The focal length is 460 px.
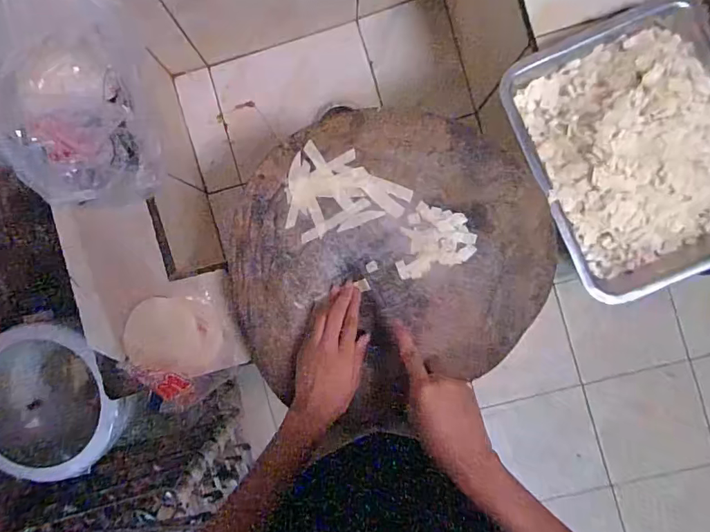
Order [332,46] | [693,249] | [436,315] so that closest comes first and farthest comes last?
[436,315] < [693,249] < [332,46]

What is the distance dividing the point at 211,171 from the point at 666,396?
1422 mm

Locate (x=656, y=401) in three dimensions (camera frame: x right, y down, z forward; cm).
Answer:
(88.5, 40.0, 144.1)

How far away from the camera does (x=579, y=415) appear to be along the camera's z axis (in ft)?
4.40

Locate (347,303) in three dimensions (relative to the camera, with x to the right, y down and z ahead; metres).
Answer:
(-0.010, 0.042, 0.516)

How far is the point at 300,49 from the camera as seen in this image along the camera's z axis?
2.911ft

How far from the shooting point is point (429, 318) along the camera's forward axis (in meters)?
0.53

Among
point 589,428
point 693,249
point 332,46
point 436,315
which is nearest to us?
point 436,315

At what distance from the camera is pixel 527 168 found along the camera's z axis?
547 millimetres

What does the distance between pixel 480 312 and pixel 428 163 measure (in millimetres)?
182

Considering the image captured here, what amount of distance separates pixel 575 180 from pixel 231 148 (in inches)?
24.17

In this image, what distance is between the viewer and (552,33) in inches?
23.32

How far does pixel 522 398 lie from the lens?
1.35m

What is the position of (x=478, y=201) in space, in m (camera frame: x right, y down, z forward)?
(0.140, -0.074, 0.543)

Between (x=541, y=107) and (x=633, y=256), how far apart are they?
209 millimetres

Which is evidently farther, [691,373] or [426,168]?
[691,373]

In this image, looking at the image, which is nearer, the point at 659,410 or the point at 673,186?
the point at 673,186

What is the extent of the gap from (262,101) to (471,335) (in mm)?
620

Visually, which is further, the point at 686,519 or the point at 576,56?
the point at 686,519

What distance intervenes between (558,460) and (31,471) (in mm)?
1286

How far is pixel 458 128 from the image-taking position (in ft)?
1.80

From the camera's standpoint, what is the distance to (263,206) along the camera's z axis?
1.778ft

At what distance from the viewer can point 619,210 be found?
55.4 cm
